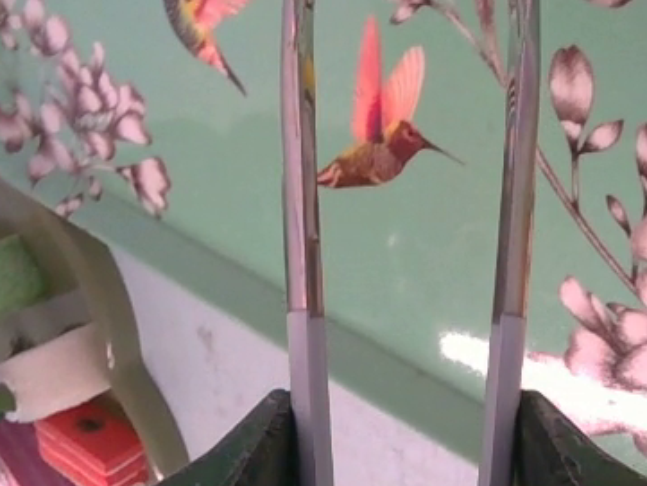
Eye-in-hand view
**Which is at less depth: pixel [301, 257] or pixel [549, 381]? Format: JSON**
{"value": "pixel [301, 257]"}

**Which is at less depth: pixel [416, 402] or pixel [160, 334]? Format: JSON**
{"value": "pixel [416, 402]"}

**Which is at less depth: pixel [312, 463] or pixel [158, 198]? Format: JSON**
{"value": "pixel [312, 463]"}

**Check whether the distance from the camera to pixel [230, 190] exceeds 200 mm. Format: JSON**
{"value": true}

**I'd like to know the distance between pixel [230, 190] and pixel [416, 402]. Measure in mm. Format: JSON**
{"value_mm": 114}

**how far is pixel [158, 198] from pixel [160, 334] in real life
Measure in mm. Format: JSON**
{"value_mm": 78}

